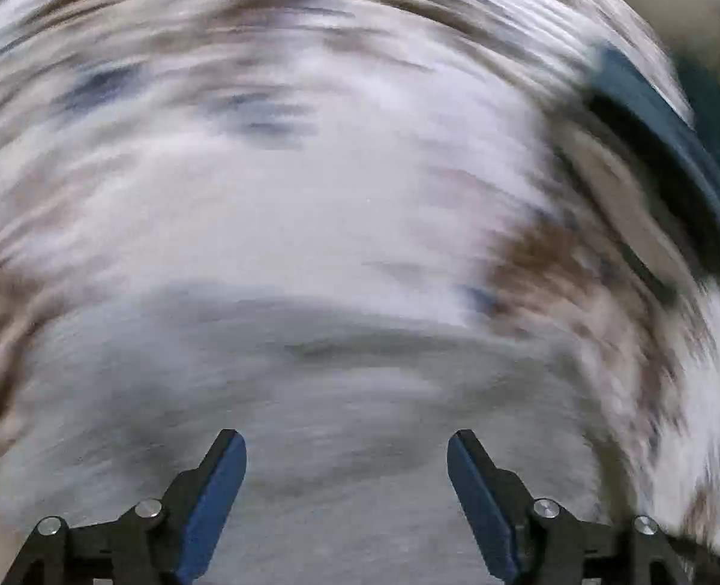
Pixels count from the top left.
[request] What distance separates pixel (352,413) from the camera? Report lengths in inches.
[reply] 9.0 in
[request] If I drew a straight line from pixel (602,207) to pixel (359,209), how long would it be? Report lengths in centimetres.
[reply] 27.6 cm
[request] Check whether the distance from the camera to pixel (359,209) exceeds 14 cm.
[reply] Yep
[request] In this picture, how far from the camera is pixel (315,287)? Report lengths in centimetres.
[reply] 24.3 cm
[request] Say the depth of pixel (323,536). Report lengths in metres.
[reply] 0.194 m
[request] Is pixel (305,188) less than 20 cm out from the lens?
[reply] Nope
